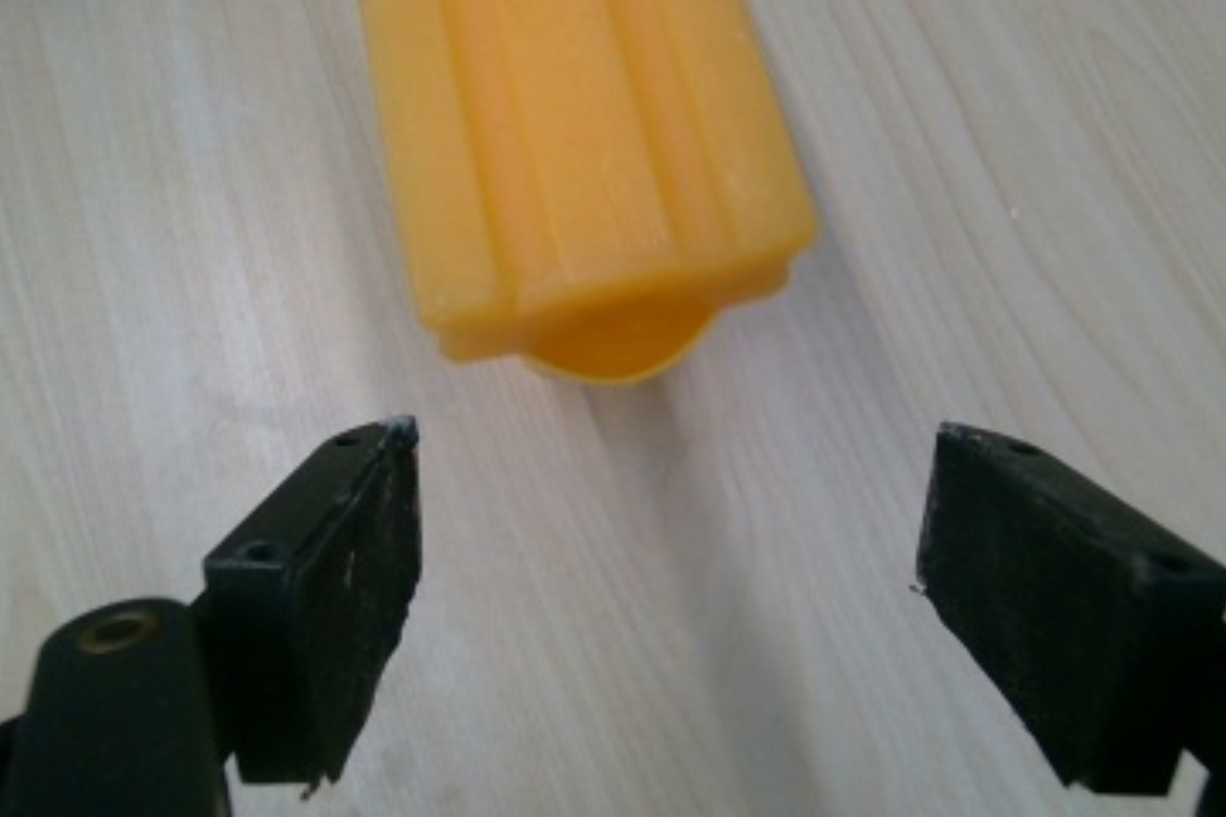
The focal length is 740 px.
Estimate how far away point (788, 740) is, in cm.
18.8
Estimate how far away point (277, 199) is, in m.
0.227
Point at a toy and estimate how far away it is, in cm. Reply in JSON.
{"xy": [584, 178], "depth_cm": 13.4}
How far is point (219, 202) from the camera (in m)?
0.227
